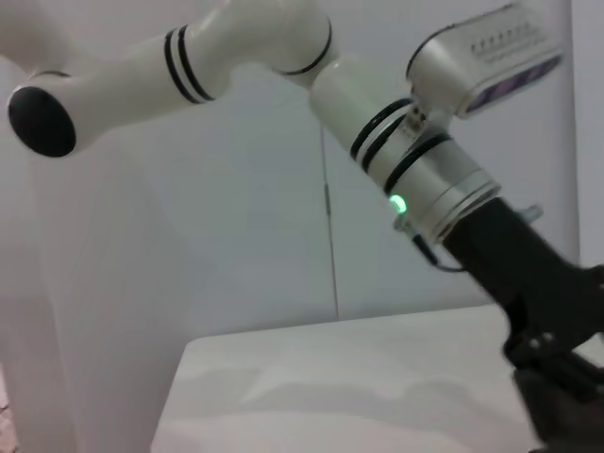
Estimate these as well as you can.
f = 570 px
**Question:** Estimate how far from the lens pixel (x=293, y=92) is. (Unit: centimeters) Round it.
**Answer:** 78

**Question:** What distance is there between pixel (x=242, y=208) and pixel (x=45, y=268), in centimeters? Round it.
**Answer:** 27

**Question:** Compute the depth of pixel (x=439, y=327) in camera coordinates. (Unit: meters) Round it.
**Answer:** 0.79

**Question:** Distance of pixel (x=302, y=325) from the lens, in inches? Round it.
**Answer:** 33

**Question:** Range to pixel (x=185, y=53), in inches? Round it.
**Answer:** 17

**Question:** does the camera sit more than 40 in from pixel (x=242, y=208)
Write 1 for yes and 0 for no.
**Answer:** 0

